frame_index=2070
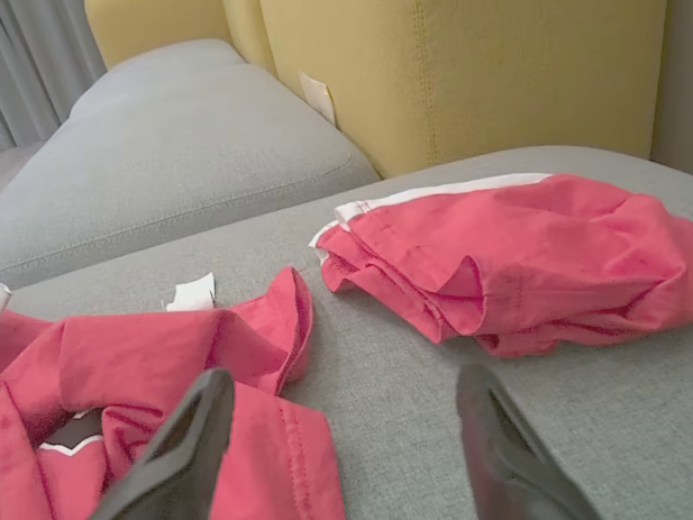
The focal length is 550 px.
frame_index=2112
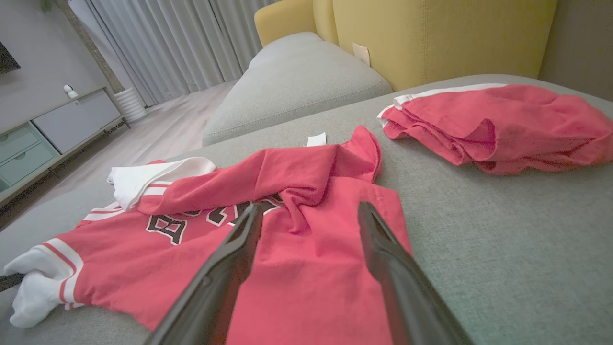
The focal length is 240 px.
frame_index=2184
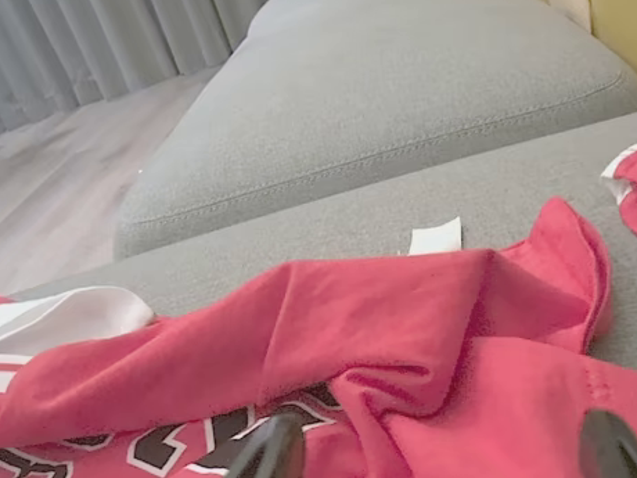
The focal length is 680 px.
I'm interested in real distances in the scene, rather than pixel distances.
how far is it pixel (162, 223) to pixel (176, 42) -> Somewhere around 3.330 m.
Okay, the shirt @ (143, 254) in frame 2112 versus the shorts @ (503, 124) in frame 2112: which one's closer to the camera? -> Pretty sure it's the shorts.
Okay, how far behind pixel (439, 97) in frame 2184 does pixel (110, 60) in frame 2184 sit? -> Estimated 3.236 m.
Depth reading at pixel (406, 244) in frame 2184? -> The depth is 0.338 m.
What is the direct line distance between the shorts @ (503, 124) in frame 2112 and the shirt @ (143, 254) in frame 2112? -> I'd say 0.324 m.
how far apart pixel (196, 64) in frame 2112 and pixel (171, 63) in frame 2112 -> About 0.348 m, straight-line.
